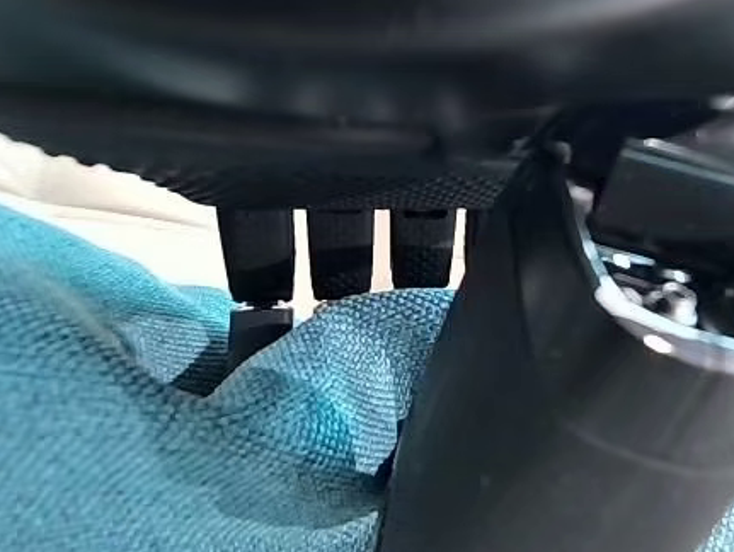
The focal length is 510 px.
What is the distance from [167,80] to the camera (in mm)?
62

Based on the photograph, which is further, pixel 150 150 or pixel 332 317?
pixel 332 317

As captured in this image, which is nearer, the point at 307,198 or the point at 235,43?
the point at 235,43

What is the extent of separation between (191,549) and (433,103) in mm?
75

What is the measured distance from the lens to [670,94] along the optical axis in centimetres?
5.8

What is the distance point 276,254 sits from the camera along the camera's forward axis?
0.135m

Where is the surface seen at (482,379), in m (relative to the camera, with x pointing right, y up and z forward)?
(0.015, -0.014, 0.067)

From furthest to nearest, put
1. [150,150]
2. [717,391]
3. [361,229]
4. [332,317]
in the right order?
1. [361,229]
2. [332,317]
3. [150,150]
4. [717,391]

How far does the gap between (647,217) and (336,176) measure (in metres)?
0.045

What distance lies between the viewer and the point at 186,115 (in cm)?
6.6

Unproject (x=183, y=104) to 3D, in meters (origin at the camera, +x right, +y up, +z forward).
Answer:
(-0.022, 0.021, 0.064)

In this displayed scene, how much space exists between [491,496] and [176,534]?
0.050 meters

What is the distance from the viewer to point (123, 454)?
88 millimetres

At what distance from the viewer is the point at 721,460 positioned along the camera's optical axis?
53 millimetres

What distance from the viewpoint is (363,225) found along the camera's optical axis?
138 millimetres

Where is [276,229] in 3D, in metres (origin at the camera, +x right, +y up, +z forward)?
(-0.022, 0.012, 0.130)

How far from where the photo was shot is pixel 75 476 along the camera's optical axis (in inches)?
3.55

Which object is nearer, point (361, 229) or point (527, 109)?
point (527, 109)

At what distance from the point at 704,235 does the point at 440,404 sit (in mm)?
41

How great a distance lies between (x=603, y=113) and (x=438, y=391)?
4.4cm

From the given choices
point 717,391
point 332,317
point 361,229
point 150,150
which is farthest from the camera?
point 361,229

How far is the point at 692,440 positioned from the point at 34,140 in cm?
8.7

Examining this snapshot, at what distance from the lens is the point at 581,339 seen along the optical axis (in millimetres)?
54
